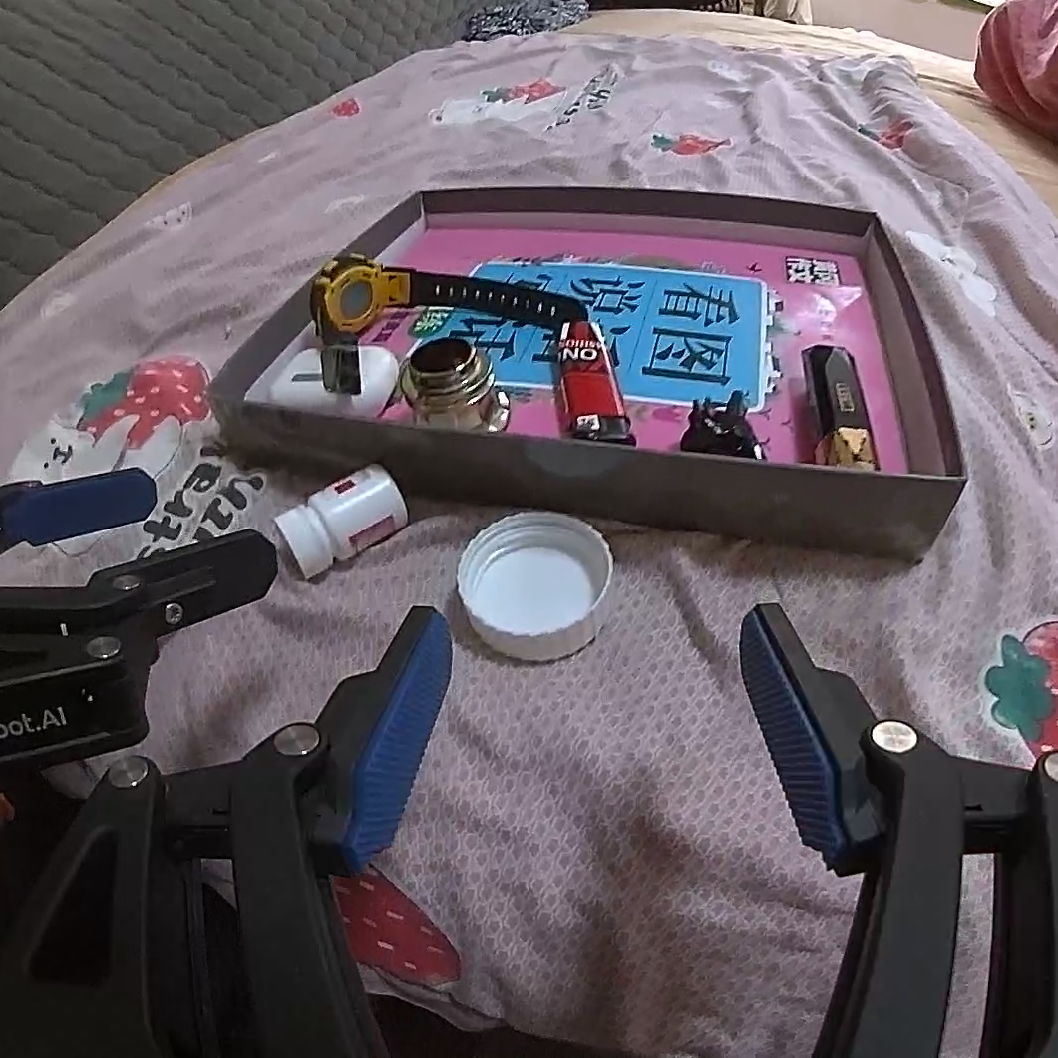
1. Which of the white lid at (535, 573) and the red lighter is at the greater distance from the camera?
The red lighter
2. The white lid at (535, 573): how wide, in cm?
4.7 centimeters
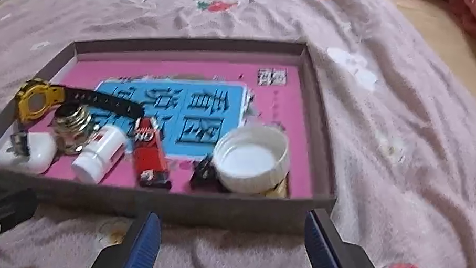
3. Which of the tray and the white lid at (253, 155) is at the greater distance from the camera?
The tray
